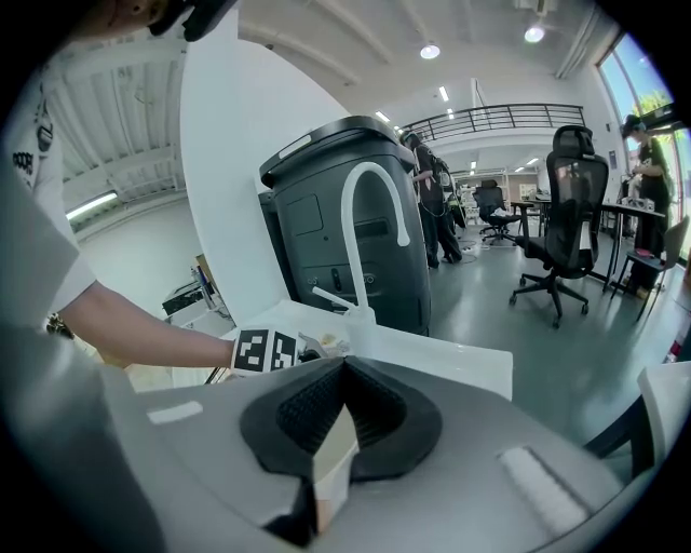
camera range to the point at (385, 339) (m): 0.32
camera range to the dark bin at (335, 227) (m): 0.51
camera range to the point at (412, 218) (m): 0.50
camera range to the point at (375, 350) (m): 0.28
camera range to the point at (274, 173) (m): 0.49
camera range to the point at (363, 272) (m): 0.53
